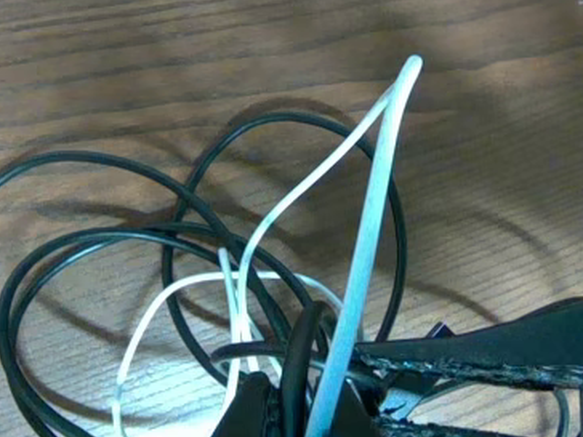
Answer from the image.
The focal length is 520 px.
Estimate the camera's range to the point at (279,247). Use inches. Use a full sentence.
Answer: From where the picture was taken, the point at (279,247) is about 9.8 in away.
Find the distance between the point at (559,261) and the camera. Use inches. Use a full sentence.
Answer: The range from the camera to the point at (559,261) is 11.1 in.
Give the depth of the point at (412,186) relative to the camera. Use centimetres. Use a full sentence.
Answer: In camera coordinates, the point at (412,186) has a depth of 26.5 cm.
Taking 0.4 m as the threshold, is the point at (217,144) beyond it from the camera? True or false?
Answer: false
